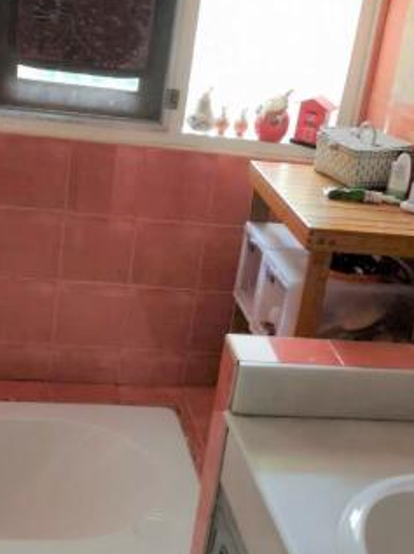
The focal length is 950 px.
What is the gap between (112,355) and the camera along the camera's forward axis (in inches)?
111

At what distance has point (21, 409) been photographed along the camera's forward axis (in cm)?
263

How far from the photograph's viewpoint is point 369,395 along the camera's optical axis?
5.82 feet

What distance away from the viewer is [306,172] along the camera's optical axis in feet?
8.13

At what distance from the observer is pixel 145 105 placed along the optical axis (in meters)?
2.67

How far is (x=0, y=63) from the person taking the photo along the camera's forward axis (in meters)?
2.53

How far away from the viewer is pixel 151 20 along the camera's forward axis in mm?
2591

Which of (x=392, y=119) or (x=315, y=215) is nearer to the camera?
(x=315, y=215)

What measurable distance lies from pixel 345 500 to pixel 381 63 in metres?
1.52

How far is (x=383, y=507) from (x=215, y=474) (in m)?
0.41

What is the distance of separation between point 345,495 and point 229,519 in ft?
0.87

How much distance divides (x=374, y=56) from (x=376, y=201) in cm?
65

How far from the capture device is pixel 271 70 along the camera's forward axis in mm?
2777

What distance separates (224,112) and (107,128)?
0.34m

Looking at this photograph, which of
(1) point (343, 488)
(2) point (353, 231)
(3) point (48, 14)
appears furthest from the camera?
(3) point (48, 14)

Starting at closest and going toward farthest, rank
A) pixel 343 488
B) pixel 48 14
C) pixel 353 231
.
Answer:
pixel 343 488 < pixel 353 231 < pixel 48 14

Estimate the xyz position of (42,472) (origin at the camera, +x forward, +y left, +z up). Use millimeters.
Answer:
(2595, 458, -546)

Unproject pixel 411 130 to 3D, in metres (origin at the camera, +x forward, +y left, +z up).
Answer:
(2.44, -0.51, 0.37)

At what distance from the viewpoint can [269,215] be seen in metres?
2.68

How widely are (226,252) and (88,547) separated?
40.5 inches

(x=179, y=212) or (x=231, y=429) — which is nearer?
(x=231, y=429)

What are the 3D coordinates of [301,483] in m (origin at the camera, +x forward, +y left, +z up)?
(1.55, -0.16, -0.34)
